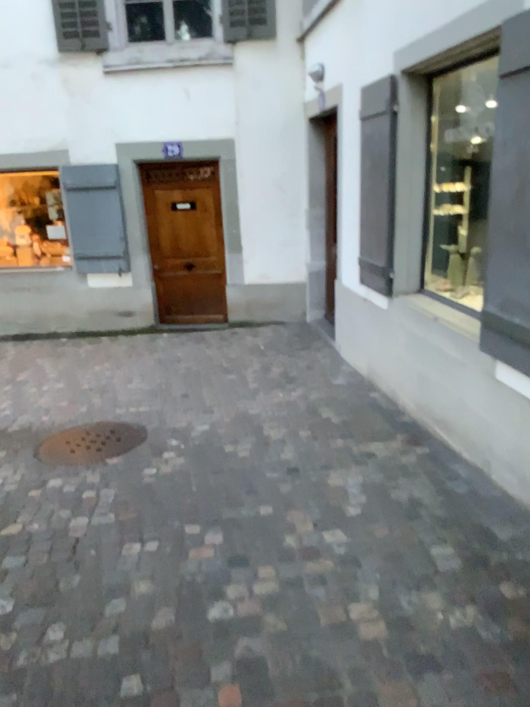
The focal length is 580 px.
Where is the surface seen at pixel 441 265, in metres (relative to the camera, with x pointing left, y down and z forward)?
(-1.25, -0.56, 4.07)

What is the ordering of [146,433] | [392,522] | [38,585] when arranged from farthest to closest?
[146,433] > [392,522] > [38,585]

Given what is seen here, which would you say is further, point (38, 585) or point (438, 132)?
point (438, 132)

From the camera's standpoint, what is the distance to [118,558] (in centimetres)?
253

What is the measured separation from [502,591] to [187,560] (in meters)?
1.23

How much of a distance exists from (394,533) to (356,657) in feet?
2.45

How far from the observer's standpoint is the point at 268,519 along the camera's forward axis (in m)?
2.74

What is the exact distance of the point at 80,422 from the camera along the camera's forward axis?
434 centimetres

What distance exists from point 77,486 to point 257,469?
3.37ft

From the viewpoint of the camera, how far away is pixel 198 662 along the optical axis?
74.6 inches

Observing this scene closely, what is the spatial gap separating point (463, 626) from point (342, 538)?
0.68 metres

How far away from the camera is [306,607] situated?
211 centimetres

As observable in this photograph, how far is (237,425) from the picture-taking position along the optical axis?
13.1 ft

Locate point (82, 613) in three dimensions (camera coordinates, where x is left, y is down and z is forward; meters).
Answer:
(0.68, 1.00, 2.18)

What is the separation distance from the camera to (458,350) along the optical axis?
314 centimetres

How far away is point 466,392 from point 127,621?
1.98 metres

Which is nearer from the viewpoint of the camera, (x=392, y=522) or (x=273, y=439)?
(x=392, y=522)

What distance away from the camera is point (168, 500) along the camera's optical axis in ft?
9.93

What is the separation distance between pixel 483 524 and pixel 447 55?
2410 millimetres

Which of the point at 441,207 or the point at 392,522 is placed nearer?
the point at 392,522

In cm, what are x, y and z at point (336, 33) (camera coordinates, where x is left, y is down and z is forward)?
(-60, -257, 478)

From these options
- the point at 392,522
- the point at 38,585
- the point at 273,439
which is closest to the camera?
the point at 38,585

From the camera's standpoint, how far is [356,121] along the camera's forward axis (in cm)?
439
